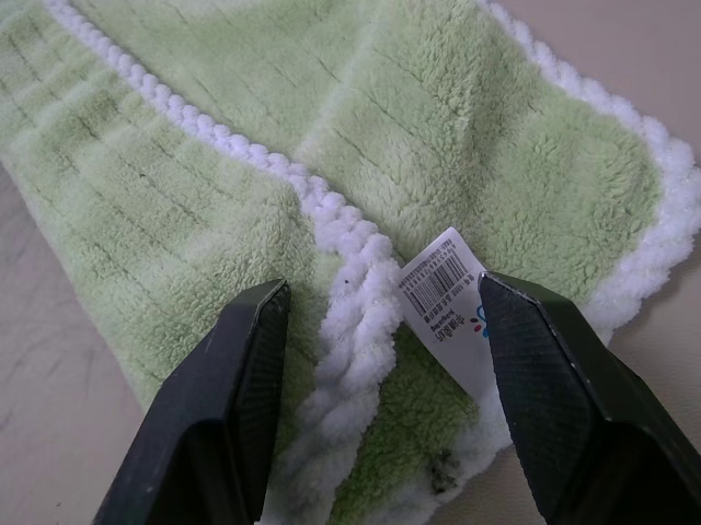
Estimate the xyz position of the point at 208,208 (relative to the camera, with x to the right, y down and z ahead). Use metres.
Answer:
(-0.036, -0.014, 0.113)

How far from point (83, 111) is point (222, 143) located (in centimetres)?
5.3

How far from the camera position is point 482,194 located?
108mm

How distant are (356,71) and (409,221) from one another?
2.00 inches

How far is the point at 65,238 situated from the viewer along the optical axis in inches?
4.54

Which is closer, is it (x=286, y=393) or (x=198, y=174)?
(x=286, y=393)

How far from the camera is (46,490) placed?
0.104 m

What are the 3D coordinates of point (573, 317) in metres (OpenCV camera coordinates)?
(0.038, 0.009, 0.072)

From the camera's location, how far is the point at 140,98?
0.445 ft

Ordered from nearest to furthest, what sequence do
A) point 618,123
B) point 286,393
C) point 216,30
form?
point 286,393, point 618,123, point 216,30

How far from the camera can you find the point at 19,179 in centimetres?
12.8

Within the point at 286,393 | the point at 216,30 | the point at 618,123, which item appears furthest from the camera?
the point at 216,30

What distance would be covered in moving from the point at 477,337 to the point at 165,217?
3.33 inches

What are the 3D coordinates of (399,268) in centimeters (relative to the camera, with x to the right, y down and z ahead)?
(1.2, 0.2, 9.9)

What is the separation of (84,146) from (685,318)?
165 mm

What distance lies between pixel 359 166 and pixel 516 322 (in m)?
0.054

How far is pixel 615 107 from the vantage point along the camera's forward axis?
11.2cm

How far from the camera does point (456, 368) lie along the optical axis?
9.4 centimetres

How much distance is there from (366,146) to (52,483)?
0.114 metres

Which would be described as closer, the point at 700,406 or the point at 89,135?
the point at 700,406

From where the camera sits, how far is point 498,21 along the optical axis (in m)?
0.121

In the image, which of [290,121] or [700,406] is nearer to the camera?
[700,406]

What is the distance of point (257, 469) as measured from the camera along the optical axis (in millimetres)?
67
